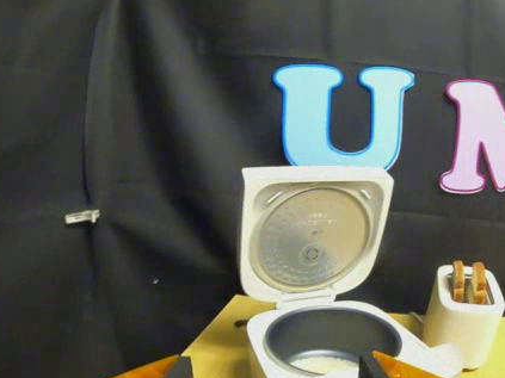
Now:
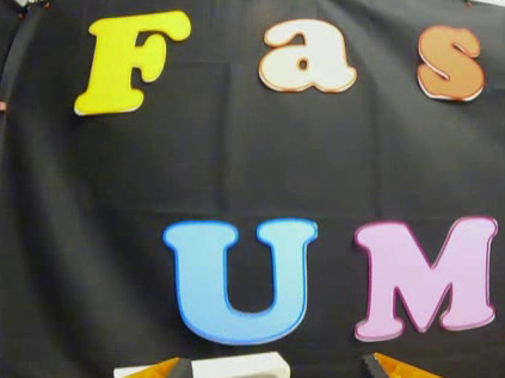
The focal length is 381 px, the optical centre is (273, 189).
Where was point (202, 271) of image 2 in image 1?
[307, 109]
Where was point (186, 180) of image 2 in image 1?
[297, 29]
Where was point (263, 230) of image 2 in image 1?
[365, 75]
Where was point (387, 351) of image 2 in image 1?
[466, 209]
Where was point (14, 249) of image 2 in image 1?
[128, 99]
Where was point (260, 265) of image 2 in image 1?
[361, 106]
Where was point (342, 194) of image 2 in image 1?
[437, 52]
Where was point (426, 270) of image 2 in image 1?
out of view
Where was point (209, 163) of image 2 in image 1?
[317, 17]
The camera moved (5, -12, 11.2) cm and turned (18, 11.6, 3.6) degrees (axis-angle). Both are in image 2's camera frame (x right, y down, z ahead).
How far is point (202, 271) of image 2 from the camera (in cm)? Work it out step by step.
Match in image 1: (307, 109)
Lens distortion: too large to triangulate
Depth ≈ 78.8 cm
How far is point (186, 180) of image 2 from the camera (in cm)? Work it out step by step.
Match in image 1: (297, 29)
Lens distortion: too large to triangulate
Depth ≈ 82.4 cm
